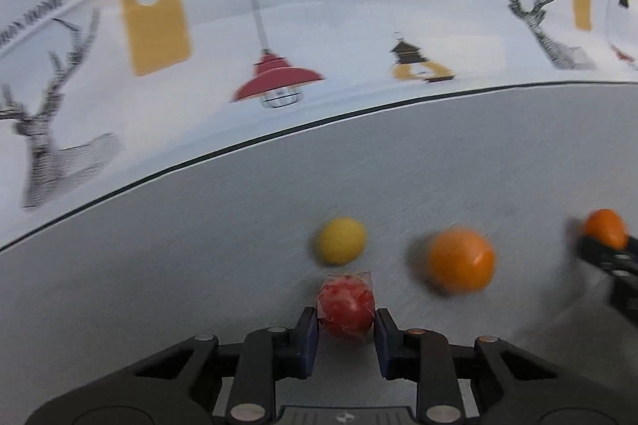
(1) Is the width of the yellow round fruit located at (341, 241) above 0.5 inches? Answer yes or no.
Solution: yes
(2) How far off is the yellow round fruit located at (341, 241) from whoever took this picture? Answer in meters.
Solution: 0.180
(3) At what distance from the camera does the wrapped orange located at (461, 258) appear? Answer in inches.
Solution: 6.5
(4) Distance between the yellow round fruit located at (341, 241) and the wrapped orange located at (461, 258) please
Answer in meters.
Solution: 0.065
